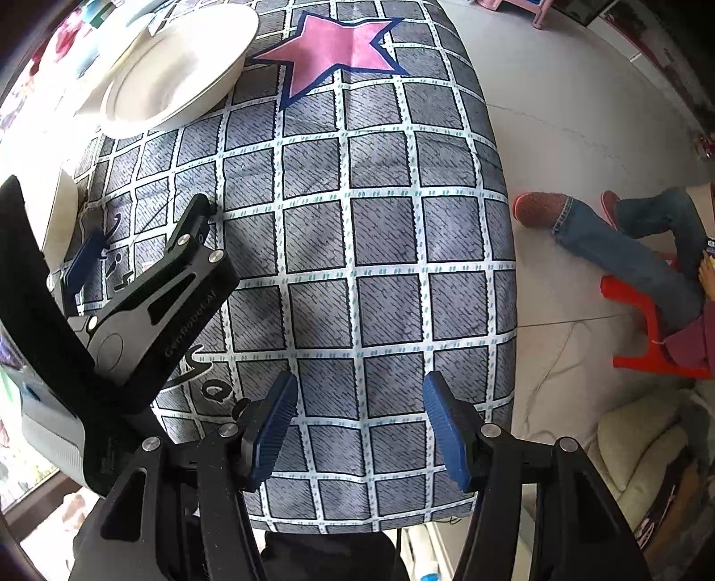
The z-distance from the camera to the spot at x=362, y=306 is 174 mm.
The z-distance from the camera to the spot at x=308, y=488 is 183 mm.
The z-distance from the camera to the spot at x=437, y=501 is 184 mm.
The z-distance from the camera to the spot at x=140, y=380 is 88 mm.
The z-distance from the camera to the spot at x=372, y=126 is 161 mm.
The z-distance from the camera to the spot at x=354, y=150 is 167 mm.
